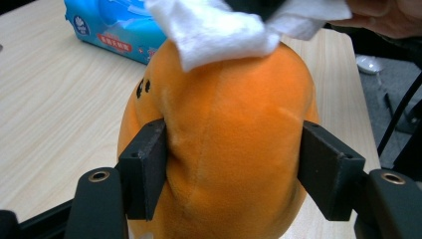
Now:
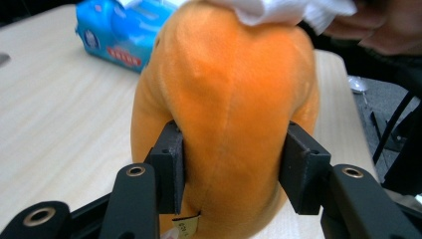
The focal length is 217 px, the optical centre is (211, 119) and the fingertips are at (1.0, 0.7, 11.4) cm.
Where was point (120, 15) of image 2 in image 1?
[109, 0]
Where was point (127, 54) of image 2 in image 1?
[118, 39]
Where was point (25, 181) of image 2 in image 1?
[14, 173]
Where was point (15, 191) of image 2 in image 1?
[4, 183]
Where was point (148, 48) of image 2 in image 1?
[137, 33]
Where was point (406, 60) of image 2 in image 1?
[416, 42]
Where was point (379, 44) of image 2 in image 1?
[386, 28]
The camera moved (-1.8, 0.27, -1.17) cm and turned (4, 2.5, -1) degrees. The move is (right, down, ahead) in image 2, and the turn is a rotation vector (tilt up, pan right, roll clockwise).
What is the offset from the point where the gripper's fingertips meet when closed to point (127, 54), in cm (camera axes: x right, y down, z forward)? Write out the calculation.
Match in image 1: (118, 39)
Lens distortion: small
With the camera's turn undone = (118, 39) rotated by (-4, -2.5, 1) degrees = (110, 53)
Disparity in x = 110 - 127 = -17 px
Pixels from centre = 110 - 211 = -101 px
Depth = (focal length × move right - pixels from centre × move ahead) / disparity = (217 × (-1.8) - (-101) × (-1.17)) / (-17) = (-390.6 - 118.17) / (-17) = -508.77 / (-17) = 29.9 cm
Right of the camera ≈ -11.5 cm
Down from the camera ≈ -9.1 cm
From the fingertips = (right, down, depth) - fingertips = (-11.5, -9.1, 29.9) - (1.0, 0.7, 11.4) = (-12.5, -9.8, 18.5) cm
Between the fingers? no
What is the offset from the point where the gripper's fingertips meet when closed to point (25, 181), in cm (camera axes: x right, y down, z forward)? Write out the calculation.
Match in image 1: (14, 173)
Lens distortion: small
With the camera's turn undone = (14, 173) rotated by (-4, -2.5, 1) degrees = (-9, 188)
Disparity in x = -9 - 25 = -34 px
Pixels from centre = -9 - 211 = -220 px
Depth = (focal length × move right - pixels from centre × move ahead) / disparity = (217 × (-1.8) - (-220) × (-1.17)) / (-34) = (-390.6 - 257.4) / (-34) = -648 / (-34) = 19.1 cm
Right of the camera = (x - centre x) × depth / focal length = (25 - 211) × 19.1 / 217 = -16.4 cm
Down from the camera = (y - centre y) × depth / focal length = (181 - 119) × 19.1 / 217 = 5.5 cm
From the fingertips = (right, down, depth) - fingertips = (-16.4, 5.5, 19.1) - (1.0, 0.7, 11.4) = (-17.4, 4.8, 7.7) cm
Between the fingers? no
